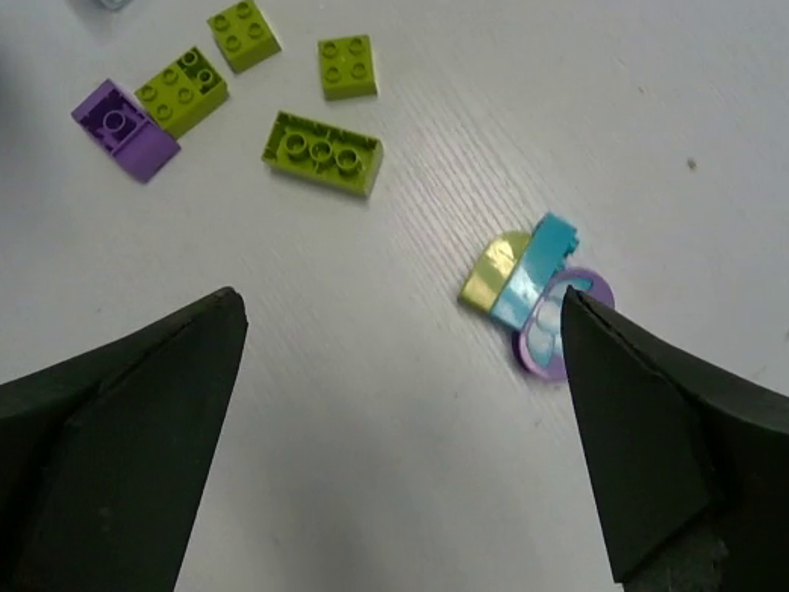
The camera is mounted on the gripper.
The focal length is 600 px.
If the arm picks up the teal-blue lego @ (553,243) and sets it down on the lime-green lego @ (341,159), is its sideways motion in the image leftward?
yes
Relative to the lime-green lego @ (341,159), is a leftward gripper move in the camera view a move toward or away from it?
toward
